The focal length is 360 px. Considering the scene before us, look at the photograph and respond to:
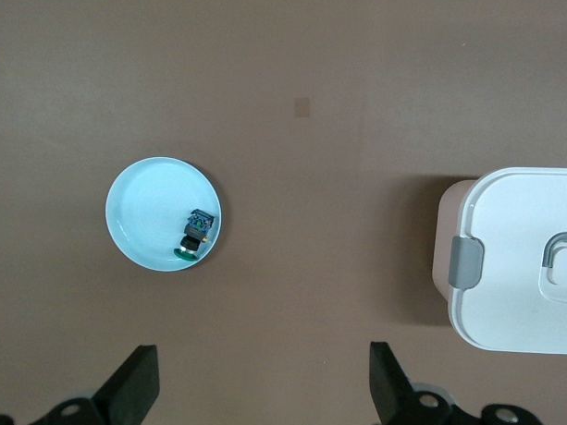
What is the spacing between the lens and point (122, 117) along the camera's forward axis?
1.865 ft

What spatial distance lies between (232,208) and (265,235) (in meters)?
0.070

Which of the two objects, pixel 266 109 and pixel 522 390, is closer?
pixel 266 109

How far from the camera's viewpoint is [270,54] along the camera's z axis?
54.9 cm

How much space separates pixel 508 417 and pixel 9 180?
716 millimetres

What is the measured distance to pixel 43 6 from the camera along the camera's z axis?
54.6 cm

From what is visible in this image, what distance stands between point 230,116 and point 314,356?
0.428 metres

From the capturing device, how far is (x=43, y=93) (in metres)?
0.566

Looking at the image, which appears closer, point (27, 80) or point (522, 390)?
point (27, 80)

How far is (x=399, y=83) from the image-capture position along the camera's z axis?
1.809 ft

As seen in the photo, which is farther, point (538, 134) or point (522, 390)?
point (522, 390)

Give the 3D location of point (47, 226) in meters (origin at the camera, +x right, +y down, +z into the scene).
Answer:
(-0.393, 0.024, 0.598)

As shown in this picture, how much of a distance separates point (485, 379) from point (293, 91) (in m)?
0.595

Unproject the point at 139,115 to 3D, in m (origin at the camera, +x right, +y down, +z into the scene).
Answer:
(-0.228, -0.154, 0.567)

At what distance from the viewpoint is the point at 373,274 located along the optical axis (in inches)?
23.53

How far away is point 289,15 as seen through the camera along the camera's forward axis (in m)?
0.540

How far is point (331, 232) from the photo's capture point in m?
0.589
